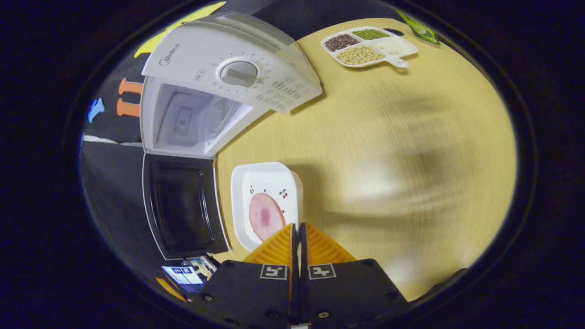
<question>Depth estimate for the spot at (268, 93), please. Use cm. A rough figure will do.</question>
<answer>It's roughly 16 centimetres from the lens.</answer>
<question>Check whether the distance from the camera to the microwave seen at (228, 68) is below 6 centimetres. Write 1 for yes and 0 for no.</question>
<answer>0</answer>
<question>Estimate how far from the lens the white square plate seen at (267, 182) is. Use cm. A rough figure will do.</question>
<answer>It's about 21 centimetres away.</answer>
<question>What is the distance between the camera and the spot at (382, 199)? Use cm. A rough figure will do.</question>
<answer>About 15 centimetres.</answer>
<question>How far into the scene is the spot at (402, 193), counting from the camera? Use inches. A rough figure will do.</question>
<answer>5 inches or so.</answer>
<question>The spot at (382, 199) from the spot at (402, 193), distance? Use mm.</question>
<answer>roughly 27 millimetres</answer>
